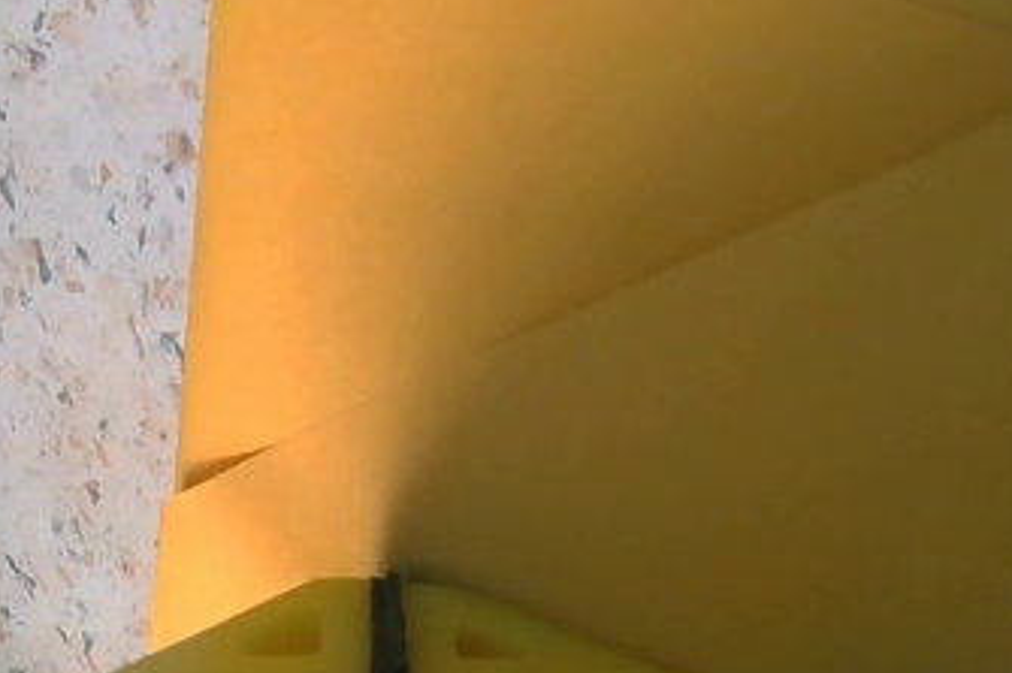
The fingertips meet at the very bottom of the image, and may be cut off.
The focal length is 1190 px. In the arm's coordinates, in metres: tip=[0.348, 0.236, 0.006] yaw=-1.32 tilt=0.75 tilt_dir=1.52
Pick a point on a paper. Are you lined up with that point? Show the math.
Paper: at (956, 466)
Going straight down, the gripper lands at: (396, 644)
Offset right in the picture ≈ 0.039 m
Offset up in the picture ≈ 0.029 m
Picture right, in the arm's axes = (cos(yaw), sin(yaw)) = (cos(-1.32), sin(-1.32)) = (0.248, -0.969)
Picture up, in the arm's axes = (-sin(yaw), cos(yaw)) = (0.969, 0.248)
Move = offset right * picture right + offset up * picture up = 0.039 * (0.248, -0.969) + 0.029 * (0.969, 0.248) = (0.038, -0.031) m
New position = tip + move = (0.348, 0.236) + (0.038, -0.031) = (0.386, 0.205) m
Length of the move = sqrt(0.038^2 + (-0.031)^2) = 0.049 m
Lined up (within 0.02 m)? 0.049 >= 0.02, so no
